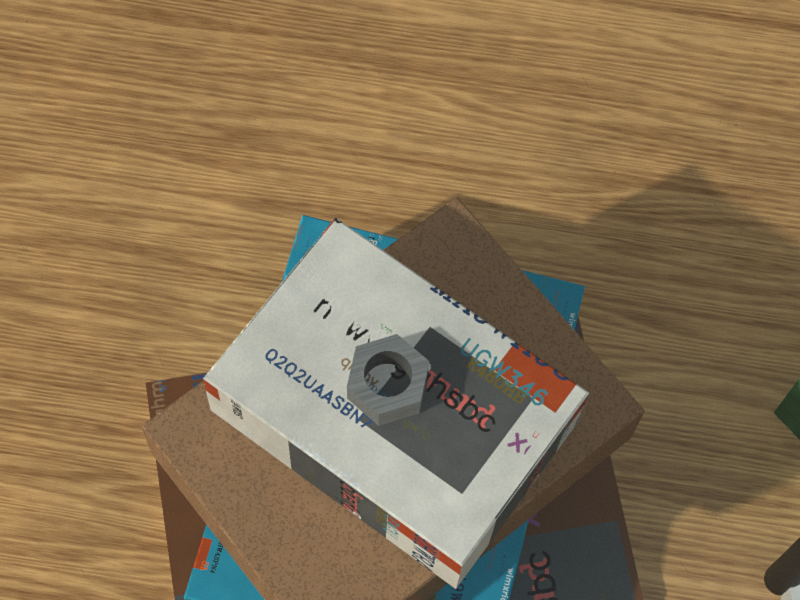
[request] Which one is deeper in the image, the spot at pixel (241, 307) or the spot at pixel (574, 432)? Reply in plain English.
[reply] From the camera's viewpoint, the farther of the spot at pixel (574, 432) and the spot at pixel (241, 307) is the spot at pixel (241, 307).
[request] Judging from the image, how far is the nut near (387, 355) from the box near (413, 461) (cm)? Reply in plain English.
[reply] Between the nut near (387, 355) and the box near (413, 461), the distance is 4 cm.
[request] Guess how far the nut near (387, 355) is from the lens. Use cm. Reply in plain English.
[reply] The estimated depth of the nut near (387, 355) from the camera is 61 cm.
